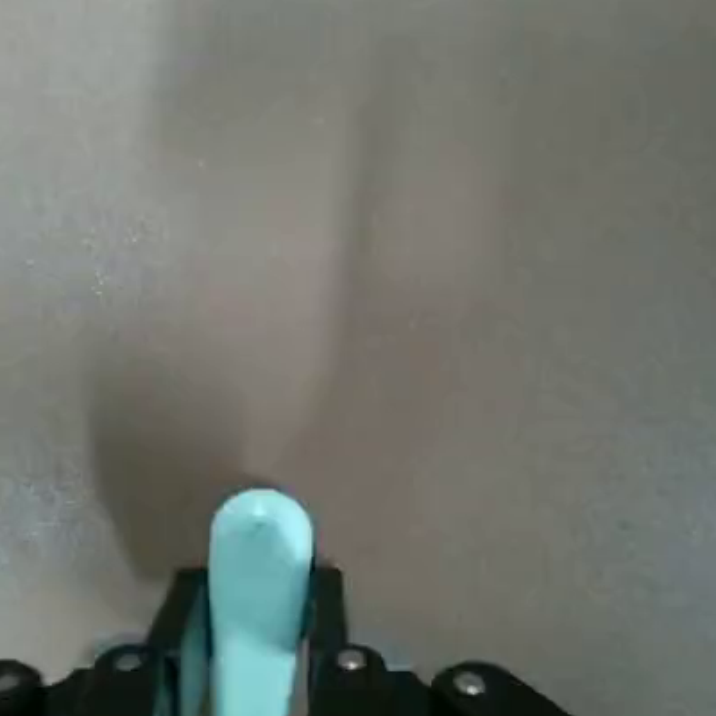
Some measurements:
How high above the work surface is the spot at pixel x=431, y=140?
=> roughly 0.0 cm
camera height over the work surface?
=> roughly 14.0 cm
